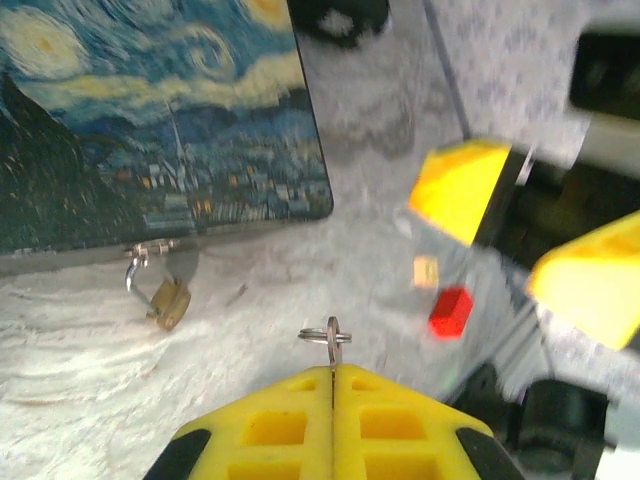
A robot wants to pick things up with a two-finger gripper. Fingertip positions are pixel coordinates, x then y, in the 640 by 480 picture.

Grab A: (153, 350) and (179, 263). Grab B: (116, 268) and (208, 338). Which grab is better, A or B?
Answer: A

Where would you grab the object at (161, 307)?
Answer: [[119, 339], [201, 274]]

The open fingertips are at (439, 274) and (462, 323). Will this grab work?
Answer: Yes

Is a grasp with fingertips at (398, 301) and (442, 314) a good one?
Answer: No

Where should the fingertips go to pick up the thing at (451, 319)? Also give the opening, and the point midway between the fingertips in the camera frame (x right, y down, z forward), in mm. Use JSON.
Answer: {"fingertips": [[432, 337], [451, 280]], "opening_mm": 89, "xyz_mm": [142, 82, 476]}

